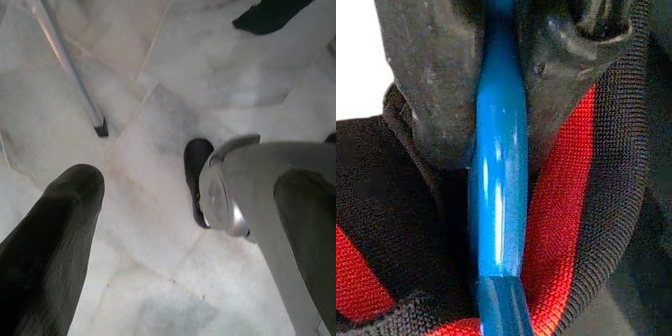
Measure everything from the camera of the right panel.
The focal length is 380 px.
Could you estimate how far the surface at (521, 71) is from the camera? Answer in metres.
0.064 metres
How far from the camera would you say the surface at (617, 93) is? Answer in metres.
0.095 metres
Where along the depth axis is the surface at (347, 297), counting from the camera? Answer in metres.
0.072 metres
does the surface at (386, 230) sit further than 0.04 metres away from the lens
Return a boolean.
true
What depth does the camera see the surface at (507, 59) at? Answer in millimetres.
64 millimetres
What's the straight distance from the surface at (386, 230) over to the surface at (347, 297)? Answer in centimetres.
1.7 centimetres
